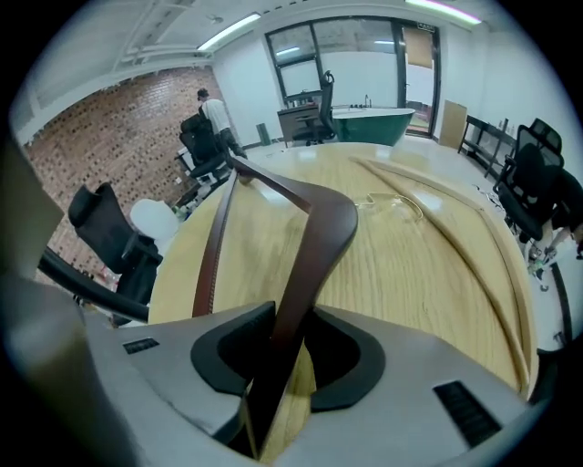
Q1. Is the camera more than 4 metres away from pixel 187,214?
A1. no

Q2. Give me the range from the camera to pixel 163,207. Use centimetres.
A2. 180.2 centimetres

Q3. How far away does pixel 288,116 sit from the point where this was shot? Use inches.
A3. 101.5 inches

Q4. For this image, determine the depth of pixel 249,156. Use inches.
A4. 141.7 inches

